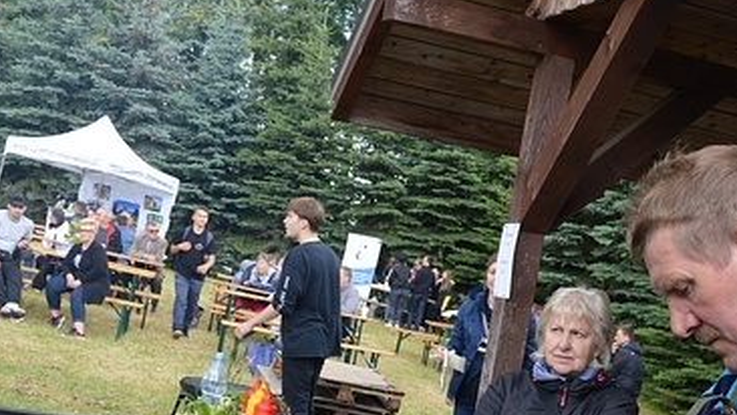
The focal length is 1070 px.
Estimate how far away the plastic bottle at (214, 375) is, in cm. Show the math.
Opposite edges: (215, 352), (213, 405)
Real size ≈ 27.8 cm
Size in pixels = sqrt((215 - 213)^2 + (405 - 352)^2) = 53 px
Distance from the camera = focal length * real size / size in pixels = 1070 * 27.8 / 53 = 561.2 cm
